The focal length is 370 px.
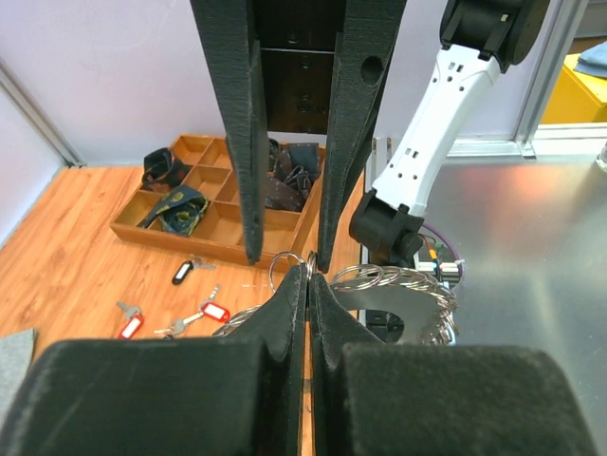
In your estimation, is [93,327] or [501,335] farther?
[93,327]

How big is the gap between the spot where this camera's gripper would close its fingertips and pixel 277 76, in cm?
8.7

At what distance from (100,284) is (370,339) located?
0.676 m

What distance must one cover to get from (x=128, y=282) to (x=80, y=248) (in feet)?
0.498

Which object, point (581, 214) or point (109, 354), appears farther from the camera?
point (581, 214)

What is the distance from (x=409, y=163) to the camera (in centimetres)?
44.1

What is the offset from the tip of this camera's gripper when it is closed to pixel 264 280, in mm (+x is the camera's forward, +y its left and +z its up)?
(448, 72, -60)

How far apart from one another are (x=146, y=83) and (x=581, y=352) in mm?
847

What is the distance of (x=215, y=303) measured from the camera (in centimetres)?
58.2

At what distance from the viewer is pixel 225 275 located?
61.3cm

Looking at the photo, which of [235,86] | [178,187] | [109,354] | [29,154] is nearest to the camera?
[109,354]

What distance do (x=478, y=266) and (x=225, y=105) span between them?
1.713ft

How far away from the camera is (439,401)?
31 mm

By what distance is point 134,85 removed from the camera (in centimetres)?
73.7

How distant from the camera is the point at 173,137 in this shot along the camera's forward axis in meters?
0.829

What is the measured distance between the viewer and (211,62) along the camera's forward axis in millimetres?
130

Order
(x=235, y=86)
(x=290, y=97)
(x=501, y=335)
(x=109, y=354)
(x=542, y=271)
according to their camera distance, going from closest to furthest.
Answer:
(x=109, y=354)
(x=235, y=86)
(x=290, y=97)
(x=501, y=335)
(x=542, y=271)

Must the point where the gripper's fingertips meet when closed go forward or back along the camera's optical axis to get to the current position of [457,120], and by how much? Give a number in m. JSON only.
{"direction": "forward", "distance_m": 0.268}

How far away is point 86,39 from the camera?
0.672 metres

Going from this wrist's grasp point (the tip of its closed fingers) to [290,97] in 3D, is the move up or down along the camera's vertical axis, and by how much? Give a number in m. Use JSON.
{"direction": "up", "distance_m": 0.080}

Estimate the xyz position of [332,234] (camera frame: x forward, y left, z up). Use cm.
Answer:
(14.9, -0.9, -0.1)

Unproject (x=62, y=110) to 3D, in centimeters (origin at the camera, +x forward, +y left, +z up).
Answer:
(80.5, 54.4, 26.5)

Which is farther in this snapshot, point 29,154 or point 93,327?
point 29,154

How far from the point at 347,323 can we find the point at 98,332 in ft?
2.009

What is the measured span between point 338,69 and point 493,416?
0.409ft

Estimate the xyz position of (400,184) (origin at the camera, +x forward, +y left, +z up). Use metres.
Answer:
(0.448, -0.110, 0.056)

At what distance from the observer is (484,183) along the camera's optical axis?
0.661 metres
